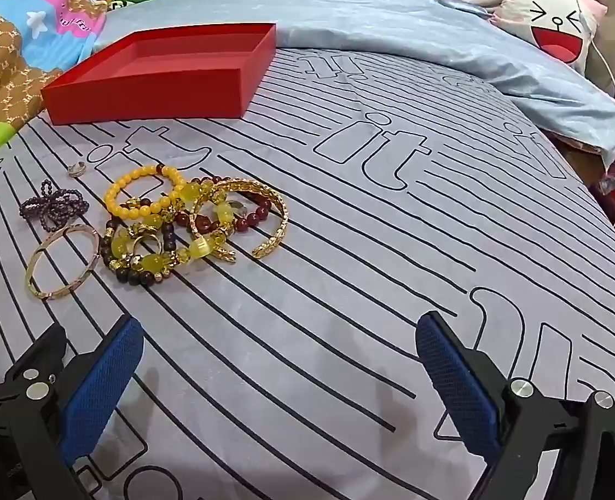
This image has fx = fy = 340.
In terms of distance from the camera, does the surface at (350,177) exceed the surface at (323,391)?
yep
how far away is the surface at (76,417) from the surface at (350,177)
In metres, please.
Best guess: 0.224m.
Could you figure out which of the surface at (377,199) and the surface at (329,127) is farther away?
That would be the surface at (329,127).
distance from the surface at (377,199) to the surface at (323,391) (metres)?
The distance is about 0.137m.
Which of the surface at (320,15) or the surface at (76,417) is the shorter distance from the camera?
The surface at (76,417), I think.
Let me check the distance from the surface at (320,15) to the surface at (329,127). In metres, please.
Just about 0.405m.
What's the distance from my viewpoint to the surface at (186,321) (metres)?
Looks like 0.161m.
